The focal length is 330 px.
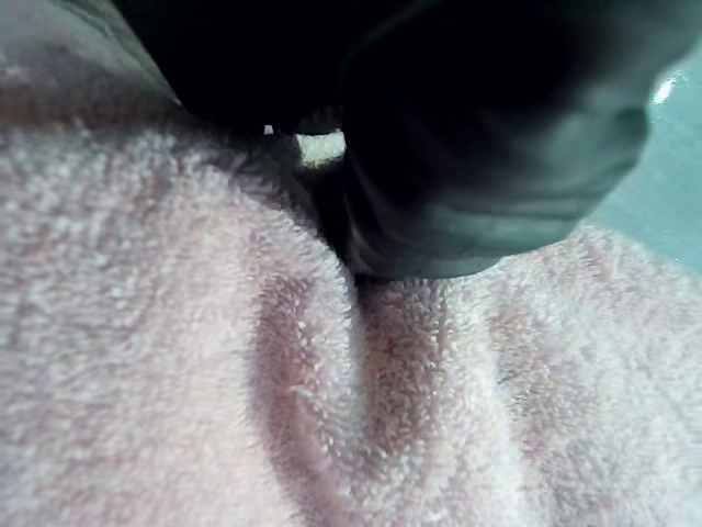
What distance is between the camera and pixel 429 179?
6.8cm

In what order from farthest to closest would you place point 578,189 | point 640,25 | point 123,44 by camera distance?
point 123,44 > point 578,189 > point 640,25

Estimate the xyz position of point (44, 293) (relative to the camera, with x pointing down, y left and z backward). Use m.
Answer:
(0.005, 0.083, -0.087)

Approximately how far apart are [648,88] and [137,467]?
0.426 ft

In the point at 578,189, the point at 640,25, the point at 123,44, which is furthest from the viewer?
the point at 123,44

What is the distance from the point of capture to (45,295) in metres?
0.087

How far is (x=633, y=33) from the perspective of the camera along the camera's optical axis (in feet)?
0.135

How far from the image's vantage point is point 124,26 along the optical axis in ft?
0.368

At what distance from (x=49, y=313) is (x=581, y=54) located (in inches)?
4.95

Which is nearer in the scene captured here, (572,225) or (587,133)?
(587,133)

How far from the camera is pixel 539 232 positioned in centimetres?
8.6

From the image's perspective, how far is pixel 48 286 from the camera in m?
0.088

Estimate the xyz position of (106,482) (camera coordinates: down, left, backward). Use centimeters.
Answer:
(5.2, 6.3, -8.2)

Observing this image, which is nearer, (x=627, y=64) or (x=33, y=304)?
(x=627, y=64)

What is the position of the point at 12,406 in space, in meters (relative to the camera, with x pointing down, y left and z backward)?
(0.034, 0.090, -0.085)

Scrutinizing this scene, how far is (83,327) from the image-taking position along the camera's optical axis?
8.9cm

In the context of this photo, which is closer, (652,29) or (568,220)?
(652,29)

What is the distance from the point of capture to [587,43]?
4.2 cm

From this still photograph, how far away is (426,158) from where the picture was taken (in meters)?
0.065

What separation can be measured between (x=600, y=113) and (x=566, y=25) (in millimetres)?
15

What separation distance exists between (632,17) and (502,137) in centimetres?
2.0

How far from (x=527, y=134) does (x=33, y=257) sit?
0.395ft
